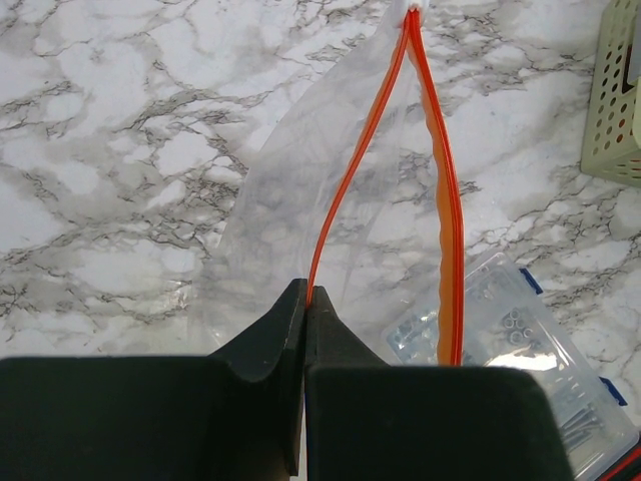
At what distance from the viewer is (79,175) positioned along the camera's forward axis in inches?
14.60

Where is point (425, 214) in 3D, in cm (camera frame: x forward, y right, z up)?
(38.5, 10.0, 3.0)

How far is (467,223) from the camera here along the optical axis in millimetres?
387

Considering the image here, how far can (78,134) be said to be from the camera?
1.231 feet

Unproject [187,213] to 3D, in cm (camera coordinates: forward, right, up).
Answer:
(37.2, -12.9, 3.0)

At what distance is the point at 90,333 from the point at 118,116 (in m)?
0.208

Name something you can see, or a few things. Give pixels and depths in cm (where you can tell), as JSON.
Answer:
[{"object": "zipper", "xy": [448, 230]}, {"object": "worktop", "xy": [100, 150], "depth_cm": 37.5}, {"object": "zip-top bag", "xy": [290, 200], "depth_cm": 37.9}]

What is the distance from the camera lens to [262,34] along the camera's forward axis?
1.305ft

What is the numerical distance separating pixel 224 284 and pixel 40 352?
6.90 inches

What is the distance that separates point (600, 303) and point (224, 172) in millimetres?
392

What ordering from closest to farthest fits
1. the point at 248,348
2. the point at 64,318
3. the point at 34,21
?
1. the point at 248,348
2. the point at 64,318
3. the point at 34,21

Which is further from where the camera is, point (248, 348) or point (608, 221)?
point (608, 221)

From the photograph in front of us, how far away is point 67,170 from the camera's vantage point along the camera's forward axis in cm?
37.1

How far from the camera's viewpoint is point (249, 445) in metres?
0.056

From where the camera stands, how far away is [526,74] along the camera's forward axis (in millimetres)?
409

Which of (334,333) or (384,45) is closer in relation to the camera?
(334,333)

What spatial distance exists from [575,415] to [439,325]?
5.75 inches

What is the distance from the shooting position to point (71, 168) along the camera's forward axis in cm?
37.1
